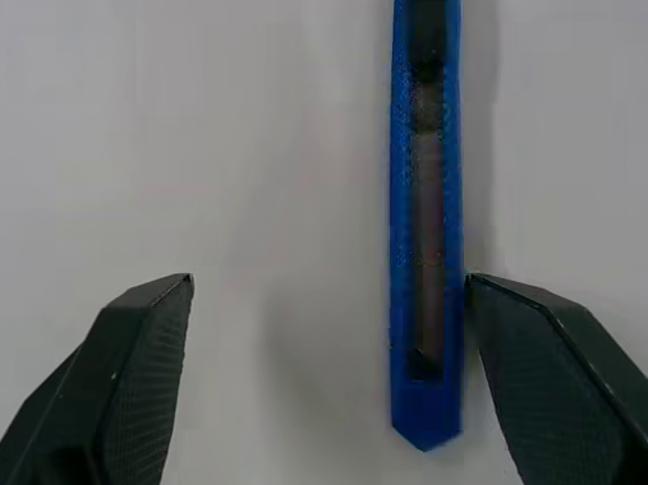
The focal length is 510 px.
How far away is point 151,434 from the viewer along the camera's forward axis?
2.90 inches

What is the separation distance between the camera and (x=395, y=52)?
110 millimetres

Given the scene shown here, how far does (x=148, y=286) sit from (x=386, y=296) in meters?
0.05

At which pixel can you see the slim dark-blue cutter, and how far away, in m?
(424, 195), 0.105 m

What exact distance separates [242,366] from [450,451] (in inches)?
1.90

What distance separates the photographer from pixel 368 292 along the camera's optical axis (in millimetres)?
112

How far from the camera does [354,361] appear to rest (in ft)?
0.36

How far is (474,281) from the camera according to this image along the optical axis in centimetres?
10.3

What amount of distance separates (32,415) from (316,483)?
64 mm

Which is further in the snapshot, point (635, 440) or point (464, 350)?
point (464, 350)

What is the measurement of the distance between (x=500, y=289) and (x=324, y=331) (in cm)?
4.0

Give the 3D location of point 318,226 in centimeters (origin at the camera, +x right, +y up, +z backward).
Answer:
(-0.1, 0.4, -11.7)

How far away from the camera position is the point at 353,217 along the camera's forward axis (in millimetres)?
115

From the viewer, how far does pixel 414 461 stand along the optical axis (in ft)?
0.33

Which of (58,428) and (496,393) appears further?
(496,393)

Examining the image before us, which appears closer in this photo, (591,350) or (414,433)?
(591,350)

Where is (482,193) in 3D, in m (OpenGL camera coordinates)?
(0.034, 0.011, -0.110)

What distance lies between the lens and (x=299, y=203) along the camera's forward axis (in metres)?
0.12
